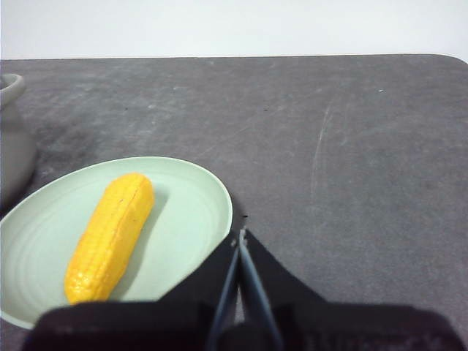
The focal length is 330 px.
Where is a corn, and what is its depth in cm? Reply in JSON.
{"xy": [98, 263], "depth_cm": 22.8}
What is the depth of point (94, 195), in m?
0.338
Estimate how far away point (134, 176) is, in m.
0.309
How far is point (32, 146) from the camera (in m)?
0.358
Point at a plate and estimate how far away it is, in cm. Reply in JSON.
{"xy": [189, 221], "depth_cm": 30.6}
